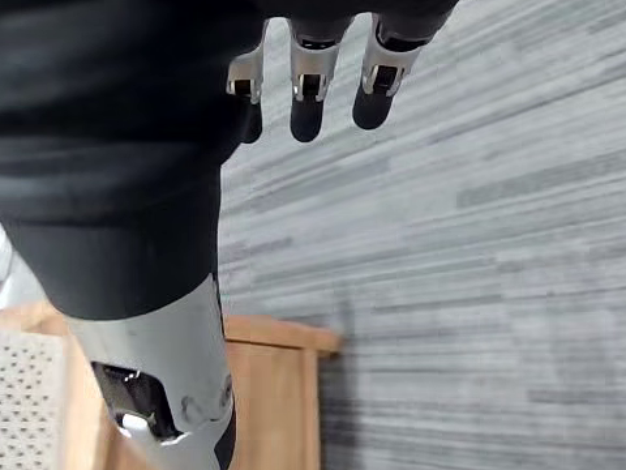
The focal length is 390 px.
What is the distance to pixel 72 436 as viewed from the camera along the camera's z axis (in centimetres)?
35.7

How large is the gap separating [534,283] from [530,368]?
11.8 cm

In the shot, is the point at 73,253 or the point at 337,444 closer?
the point at 73,253

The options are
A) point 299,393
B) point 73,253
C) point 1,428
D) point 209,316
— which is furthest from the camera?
point 299,393

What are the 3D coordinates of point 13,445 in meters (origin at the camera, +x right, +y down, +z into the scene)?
(-0.263, 0.186, 0.319)

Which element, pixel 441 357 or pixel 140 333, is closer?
pixel 140 333

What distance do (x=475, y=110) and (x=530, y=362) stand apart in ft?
1.381

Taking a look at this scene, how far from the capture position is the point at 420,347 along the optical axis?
68.0cm

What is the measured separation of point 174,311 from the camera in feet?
0.209

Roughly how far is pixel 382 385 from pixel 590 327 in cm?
30.7

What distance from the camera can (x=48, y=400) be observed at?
355mm

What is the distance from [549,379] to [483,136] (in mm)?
387

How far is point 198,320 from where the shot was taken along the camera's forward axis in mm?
71

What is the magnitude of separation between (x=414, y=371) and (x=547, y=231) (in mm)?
292

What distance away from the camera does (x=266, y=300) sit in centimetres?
91.7

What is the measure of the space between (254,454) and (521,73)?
0.716m

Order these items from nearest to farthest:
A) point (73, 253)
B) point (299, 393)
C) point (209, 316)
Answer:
1. point (73, 253)
2. point (209, 316)
3. point (299, 393)

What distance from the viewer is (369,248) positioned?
786 millimetres

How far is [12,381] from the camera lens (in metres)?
0.335

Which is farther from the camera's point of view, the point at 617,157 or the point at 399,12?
the point at 617,157

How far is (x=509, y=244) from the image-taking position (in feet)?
2.119

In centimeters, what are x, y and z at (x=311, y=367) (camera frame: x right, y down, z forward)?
(-0.5, 20.4, 61.8)

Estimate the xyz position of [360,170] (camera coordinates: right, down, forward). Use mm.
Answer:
(98, -137, 849)
